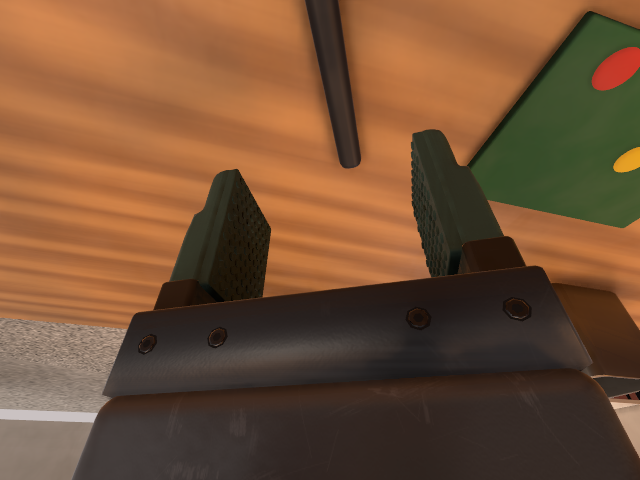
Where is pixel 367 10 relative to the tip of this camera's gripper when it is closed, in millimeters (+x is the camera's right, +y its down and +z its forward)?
(23, -110, 49)

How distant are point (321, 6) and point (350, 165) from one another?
0.352 ft

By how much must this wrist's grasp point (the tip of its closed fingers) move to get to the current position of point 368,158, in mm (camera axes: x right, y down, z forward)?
(36, -46, 130)

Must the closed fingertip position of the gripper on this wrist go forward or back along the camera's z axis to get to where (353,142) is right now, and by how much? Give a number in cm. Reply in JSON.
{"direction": "forward", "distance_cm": 10.3}

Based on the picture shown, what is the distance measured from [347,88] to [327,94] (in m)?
0.01

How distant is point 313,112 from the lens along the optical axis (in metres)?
0.23

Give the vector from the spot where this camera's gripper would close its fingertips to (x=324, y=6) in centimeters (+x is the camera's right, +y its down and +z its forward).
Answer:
(-0.2, -10.3, 3.6)

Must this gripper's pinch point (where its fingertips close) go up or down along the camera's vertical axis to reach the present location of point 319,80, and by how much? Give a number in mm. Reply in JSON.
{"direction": "up", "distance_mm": 86}

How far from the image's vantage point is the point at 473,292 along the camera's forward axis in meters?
0.06

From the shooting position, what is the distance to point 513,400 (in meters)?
0.05

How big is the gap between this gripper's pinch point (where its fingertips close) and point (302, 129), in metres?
0.13

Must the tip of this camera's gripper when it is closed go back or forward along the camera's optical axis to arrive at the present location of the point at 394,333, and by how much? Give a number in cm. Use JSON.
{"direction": "back", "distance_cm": 6.9}

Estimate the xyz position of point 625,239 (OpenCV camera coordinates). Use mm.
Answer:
(339, -1, 345)

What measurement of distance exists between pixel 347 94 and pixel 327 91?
0.044 ft

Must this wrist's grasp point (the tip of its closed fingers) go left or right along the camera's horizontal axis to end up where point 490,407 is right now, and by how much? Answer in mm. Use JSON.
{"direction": "right", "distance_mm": 22}

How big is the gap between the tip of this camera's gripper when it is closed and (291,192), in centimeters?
16.4

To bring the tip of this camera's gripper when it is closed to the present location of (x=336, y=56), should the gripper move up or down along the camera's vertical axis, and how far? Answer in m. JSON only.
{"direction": "up", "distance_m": 0.088}

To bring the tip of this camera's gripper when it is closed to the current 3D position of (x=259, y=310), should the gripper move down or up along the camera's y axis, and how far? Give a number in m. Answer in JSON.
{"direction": "down", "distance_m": 0.038}

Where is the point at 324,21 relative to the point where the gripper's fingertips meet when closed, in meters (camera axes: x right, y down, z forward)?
(-0.002, -0.099, 0.042)

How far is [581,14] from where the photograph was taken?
0.18 meters
